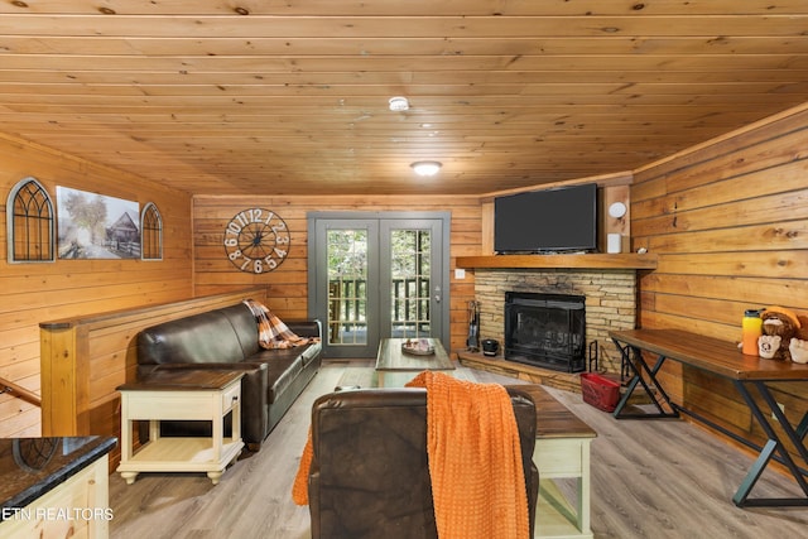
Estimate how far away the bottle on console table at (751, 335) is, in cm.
239.6
